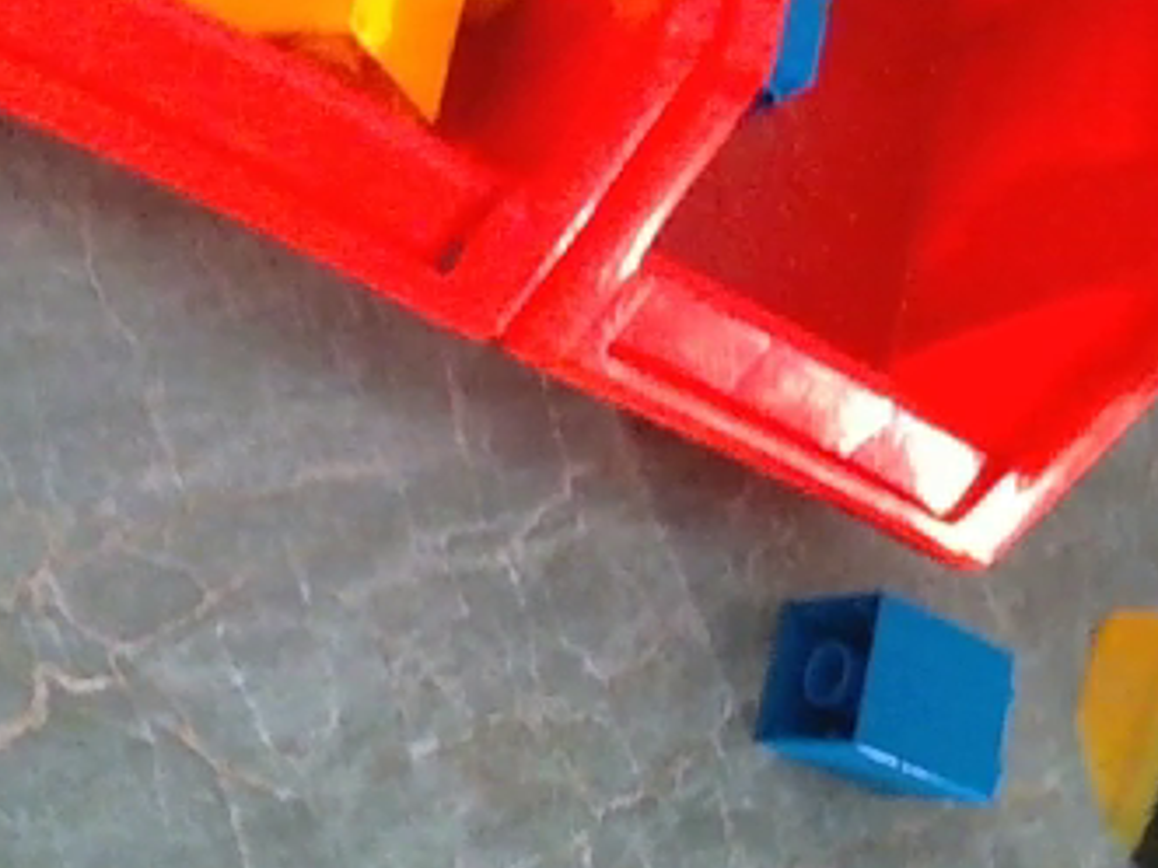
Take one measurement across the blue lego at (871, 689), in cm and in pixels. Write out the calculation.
Physical span ≈ 4.8 cm
Edge pixels: (772, 668), (1005, 719)
Span in the image = sqrt((1005 - 772)^2 + (719 - 668)^2) = 239 px
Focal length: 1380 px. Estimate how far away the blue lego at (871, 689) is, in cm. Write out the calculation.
Distance from the camera = focal length * physical span / span in the image = 1380 * 4.8 / 239 = 27.7 cm
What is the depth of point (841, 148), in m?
0.337
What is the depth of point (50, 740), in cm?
21.7
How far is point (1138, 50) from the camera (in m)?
0.303
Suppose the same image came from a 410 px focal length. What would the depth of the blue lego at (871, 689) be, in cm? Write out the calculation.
Distance from the camera = focal length * physical span / span in the image = 410 * 4.8 / 239 = 8.2 cm
